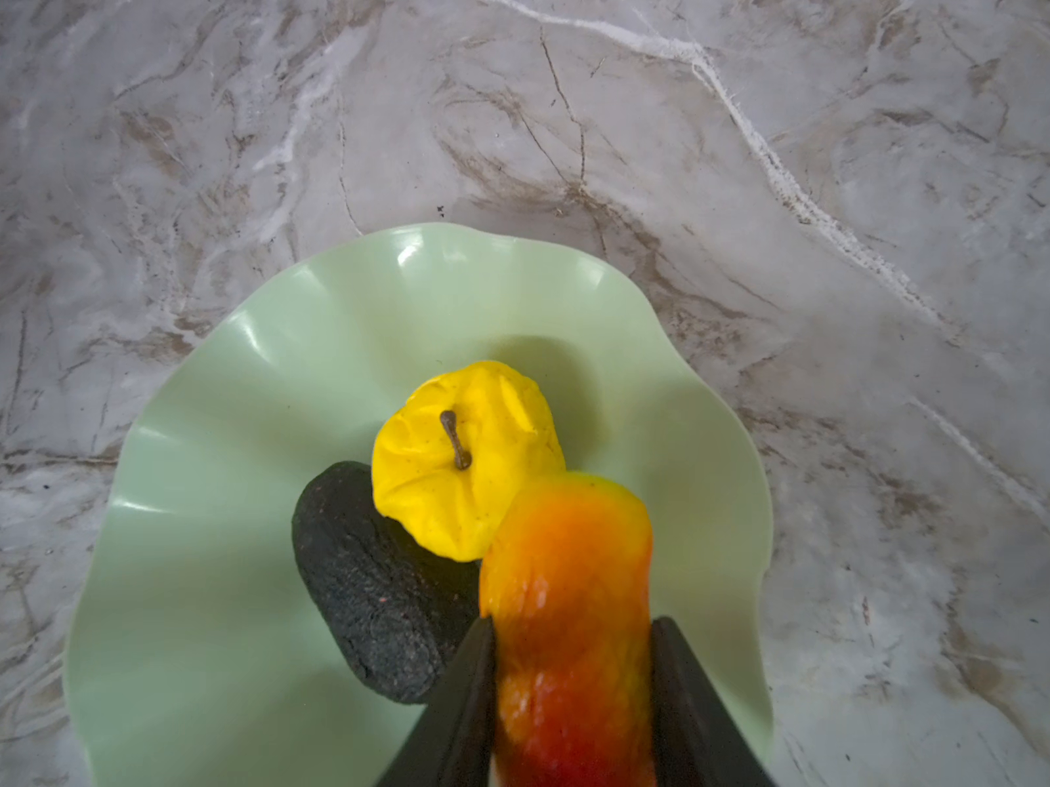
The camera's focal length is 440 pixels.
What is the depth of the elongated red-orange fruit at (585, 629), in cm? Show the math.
True size: about 2.9 cm
Edges: (496, 631), (649, 629)
Apparent size = sqrt((649 - 496)^2 + (631 - 629)^2) = 153 px
Depth = focal length * true size / apparent size = 440 * 2.9 / 153 = 8.3 cm
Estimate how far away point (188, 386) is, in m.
0.16
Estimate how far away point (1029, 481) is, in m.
0.17
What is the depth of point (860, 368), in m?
0.19
